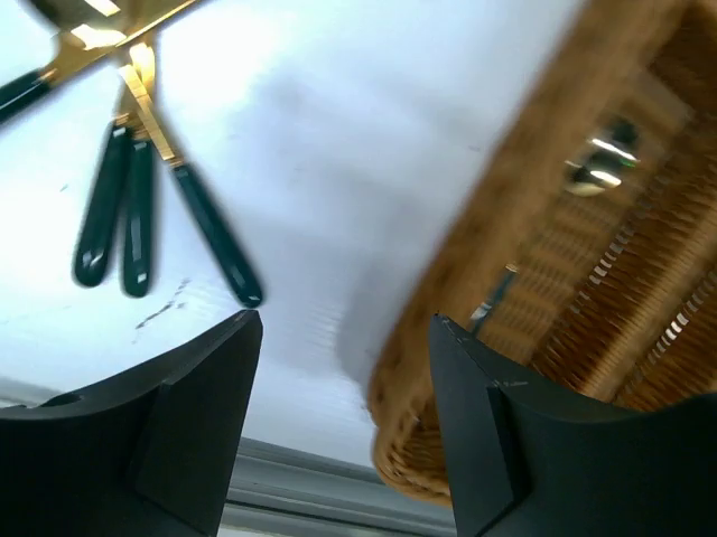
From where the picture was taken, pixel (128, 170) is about 20.7 cm away.
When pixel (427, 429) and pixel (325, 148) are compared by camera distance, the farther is pixel (427, 429).
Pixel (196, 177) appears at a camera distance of 21.7 cm.
